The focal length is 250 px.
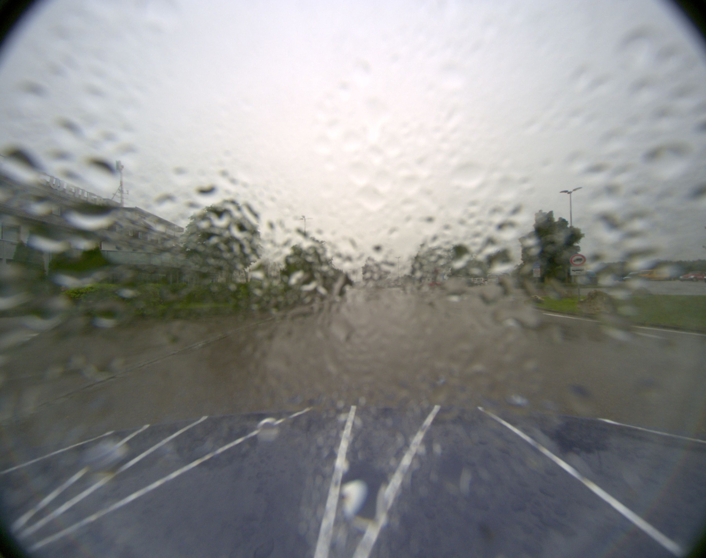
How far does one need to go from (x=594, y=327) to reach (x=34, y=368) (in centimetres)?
1544

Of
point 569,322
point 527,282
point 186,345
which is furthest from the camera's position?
point 527,282

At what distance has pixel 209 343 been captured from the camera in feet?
23.2

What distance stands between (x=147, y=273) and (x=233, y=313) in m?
19.9

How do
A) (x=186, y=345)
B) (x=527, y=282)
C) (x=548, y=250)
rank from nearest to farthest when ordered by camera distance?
(x=186, y=345) < (x=548, y=250) < (x=527, y=282)

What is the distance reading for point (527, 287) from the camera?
1003 inches

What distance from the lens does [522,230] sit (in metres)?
25.6

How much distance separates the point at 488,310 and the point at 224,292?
1362 centimetres

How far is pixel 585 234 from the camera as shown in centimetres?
2363

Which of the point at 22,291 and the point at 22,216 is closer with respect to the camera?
the point at 22,291

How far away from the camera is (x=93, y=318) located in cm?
854

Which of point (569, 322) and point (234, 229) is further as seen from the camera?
point (234, 229)

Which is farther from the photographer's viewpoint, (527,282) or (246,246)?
(527,282)

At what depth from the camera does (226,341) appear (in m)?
7.20

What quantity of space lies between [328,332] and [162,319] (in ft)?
23.4

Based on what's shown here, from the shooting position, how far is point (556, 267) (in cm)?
2497

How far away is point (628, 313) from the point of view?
396 inches

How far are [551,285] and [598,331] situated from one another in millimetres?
18738

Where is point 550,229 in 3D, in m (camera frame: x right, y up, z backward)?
(19.29, 5.11, -24.34)

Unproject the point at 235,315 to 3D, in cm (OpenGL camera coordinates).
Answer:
(-569, -160, -1186)

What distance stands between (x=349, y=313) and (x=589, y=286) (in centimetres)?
2531

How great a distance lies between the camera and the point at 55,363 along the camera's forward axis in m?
5.39

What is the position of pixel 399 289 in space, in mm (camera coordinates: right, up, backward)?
(6823, -1163, -37193)
